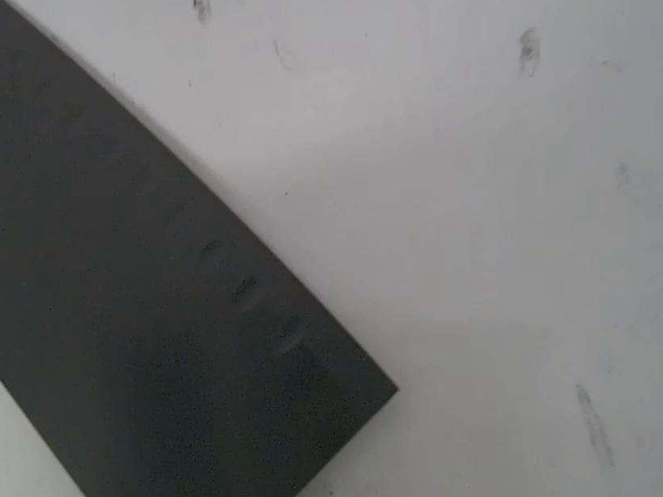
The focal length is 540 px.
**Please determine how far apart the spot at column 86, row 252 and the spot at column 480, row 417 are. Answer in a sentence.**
The spot at column 480, row 417 lies at a distance from the spot at column 86, row 252 of about 9 centimetres.

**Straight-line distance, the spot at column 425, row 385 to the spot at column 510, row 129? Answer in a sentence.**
The Euclidean distance from the spot at column 425, row 385 to the spot at column 510, row 129 measures 6 centimetres.

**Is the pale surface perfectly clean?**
No, it has smudges

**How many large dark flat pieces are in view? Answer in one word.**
One

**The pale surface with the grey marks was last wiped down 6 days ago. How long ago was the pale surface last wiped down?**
6 days ago

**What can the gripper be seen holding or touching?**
The gripper can't be clearly made out here, so nothing can be seen held in it.

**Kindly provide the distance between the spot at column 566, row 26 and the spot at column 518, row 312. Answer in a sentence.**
Taking depth into account, the spot at column 566, row 26 and the spot at column 518, row 312 are 6 centimetres apart.

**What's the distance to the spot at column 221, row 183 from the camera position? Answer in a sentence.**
Measured from the camera, the spot at column 221, row 183 is 13 centimetres away.

